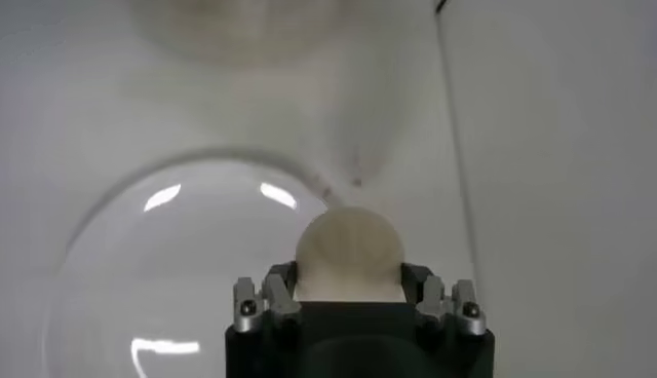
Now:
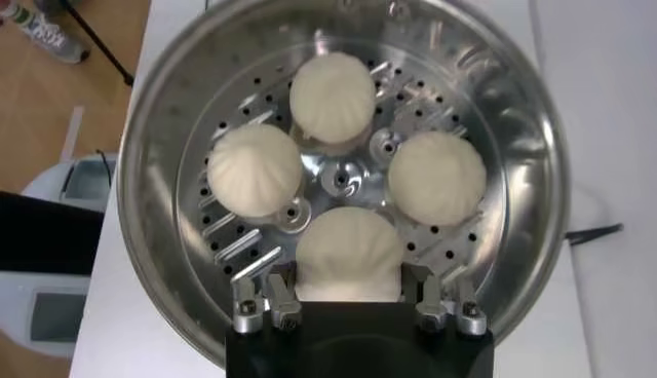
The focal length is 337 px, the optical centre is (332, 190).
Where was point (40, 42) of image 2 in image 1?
out of view
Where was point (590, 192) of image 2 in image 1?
out of view
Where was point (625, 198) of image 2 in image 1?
out of view
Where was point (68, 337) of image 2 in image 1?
out of view
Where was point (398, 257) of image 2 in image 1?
moved
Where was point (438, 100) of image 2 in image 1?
out of view
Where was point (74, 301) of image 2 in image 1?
out of view
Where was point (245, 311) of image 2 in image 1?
on the gripper
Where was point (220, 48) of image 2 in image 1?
out of view
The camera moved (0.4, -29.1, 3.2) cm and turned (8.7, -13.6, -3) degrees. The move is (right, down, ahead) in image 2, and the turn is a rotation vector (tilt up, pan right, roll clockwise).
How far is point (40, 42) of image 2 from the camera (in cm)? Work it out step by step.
In image 1: out of view, so can't triangulate
Estimated depth ≈ 133.0 cm
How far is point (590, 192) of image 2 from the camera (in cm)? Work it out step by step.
In image 1: out of view, so can't triangulate
Estimated depth ≈ 43.8 cm
